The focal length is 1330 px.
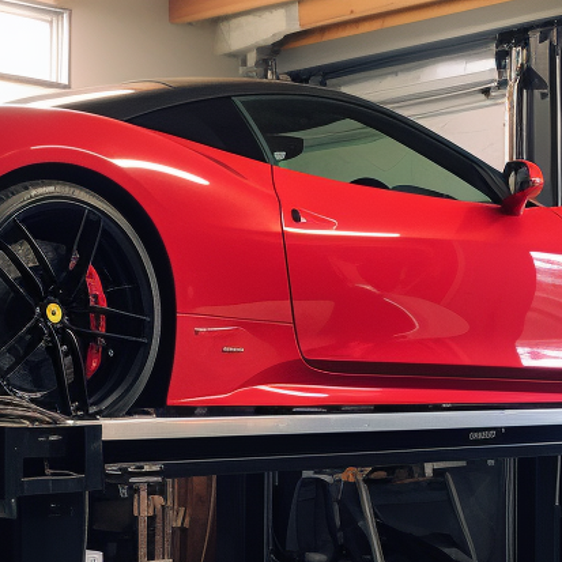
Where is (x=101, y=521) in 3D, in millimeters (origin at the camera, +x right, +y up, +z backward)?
(-979, -1311, -7120)

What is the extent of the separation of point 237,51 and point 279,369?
5.07m

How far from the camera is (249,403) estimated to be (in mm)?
3557

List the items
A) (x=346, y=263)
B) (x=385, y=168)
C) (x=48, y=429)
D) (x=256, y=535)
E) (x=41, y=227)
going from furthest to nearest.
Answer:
(x=385, y=168) > (x=256, y=535) > (x=346, y=263) > (x=41, y=227) > (x=48, y=429)

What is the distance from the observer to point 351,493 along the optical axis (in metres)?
6.84

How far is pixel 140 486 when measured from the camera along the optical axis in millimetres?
6862

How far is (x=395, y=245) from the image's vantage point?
406cm

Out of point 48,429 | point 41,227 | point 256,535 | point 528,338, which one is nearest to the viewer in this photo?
point 48,429

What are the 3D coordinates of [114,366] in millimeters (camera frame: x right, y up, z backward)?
(-419, -216, -3334)

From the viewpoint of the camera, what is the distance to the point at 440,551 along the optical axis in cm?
689

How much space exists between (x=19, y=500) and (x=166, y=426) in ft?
1.33

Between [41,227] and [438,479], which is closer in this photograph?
[41,227]

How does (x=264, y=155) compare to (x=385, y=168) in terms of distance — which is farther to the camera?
(x=385, y=168)

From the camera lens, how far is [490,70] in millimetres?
7691

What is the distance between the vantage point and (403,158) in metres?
8.50

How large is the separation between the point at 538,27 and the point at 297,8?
142 centimetres

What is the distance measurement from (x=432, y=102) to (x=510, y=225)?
3.55 metres

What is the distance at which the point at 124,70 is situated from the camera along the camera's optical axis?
8.06 m

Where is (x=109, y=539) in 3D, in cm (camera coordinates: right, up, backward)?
(-93, -140, -707)

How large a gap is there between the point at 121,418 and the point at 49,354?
0.24 metres

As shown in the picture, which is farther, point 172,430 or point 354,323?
point 354,323

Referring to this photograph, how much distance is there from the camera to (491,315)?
4.44 metres

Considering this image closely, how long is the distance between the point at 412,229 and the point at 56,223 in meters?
1.29
